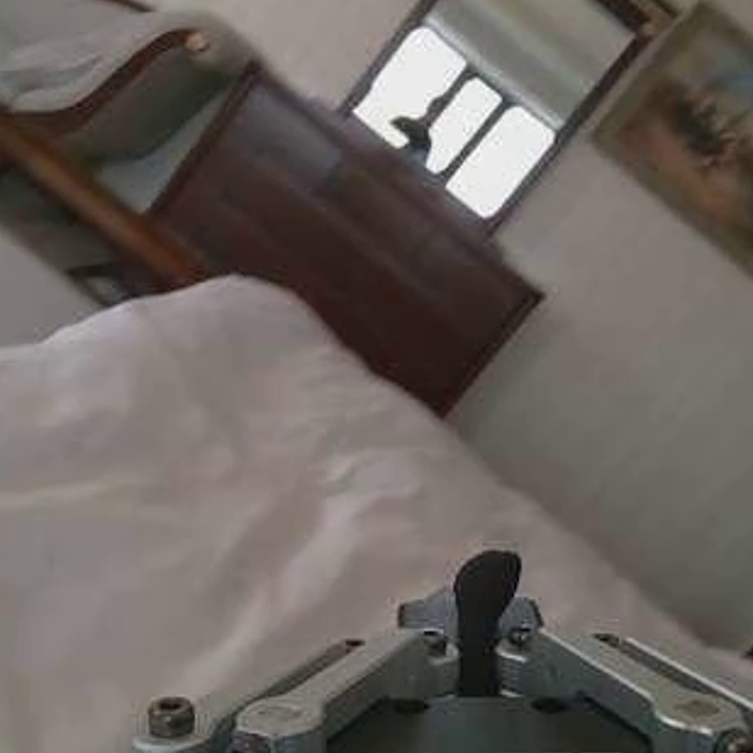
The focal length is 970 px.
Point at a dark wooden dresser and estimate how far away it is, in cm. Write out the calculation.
Pixel: (288, 198)
Endpoints: (202, 139), (498, 346)
Size in the image = sqrt((498 - 202)^2 + (346 - 139)^2) = 361 px
Actual size: about 108.0 cm
Distance from the camera = focal length * actual size / size in the image = 970 * 108.0 / 361 = 290.2 cm
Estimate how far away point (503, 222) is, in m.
3.297
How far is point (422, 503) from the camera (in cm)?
108.6
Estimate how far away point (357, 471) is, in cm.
106.0
